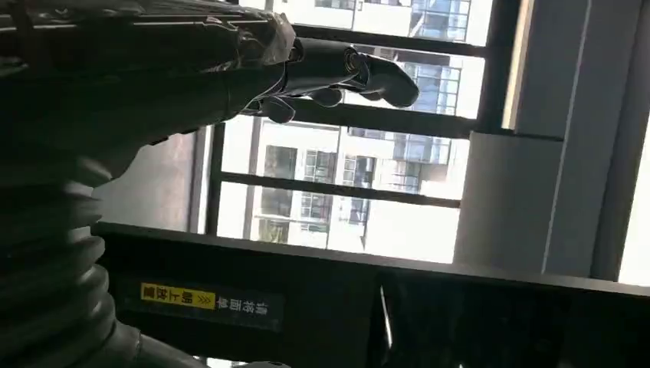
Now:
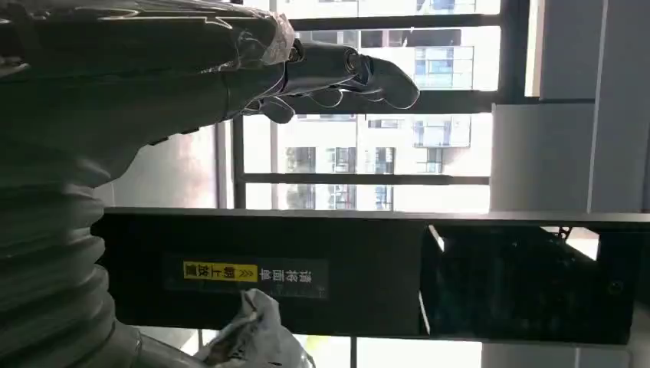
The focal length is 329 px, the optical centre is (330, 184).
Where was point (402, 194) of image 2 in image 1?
[377, 206]
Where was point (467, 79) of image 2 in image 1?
[452, 101]
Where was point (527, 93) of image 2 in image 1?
[504, 126]
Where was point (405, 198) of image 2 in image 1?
[379, 211]
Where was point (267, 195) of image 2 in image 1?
[242, 196]
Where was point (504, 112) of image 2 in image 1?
[481, 141]
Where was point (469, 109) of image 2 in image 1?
[448, 133]
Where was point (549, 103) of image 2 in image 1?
[523, 137]
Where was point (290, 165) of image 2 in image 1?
[270, 164]
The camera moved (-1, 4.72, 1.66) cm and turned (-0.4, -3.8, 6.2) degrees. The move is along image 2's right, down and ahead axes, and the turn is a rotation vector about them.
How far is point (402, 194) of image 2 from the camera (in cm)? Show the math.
Same point in image 1: (377, 206)
Lens distortion: small
Corrected for the turn = (377, 206) rotated by (0.4, 3.8, -6.2) degrees = (401, 197)
Shift in y = 197 - 194 = 3 px, too small to triangulate
Estimated depth: about 257.0 cm
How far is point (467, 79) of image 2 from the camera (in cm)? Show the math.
Same point in image 1: (452, 101)
Lens distortion: small
Corrected for the turn = (452, 101) rotated by (0.4, 3.8, -6.2) degrees = (467, 82)
Shift in y = 82 - 79 = 3 px, too small to triangulate
Estimated depth: about 242.2 cm
